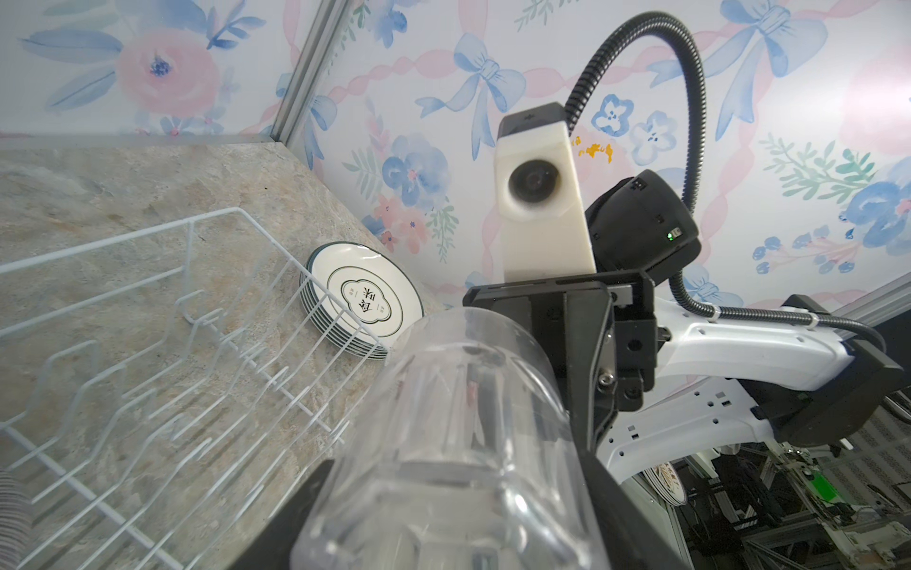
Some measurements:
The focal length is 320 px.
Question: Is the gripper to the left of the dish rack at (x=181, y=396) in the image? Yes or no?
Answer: no

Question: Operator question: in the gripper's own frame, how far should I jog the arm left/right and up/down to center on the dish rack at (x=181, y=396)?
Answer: 9.3in to the left; 4.6in down

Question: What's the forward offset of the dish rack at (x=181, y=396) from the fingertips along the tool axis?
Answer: about 6.2in

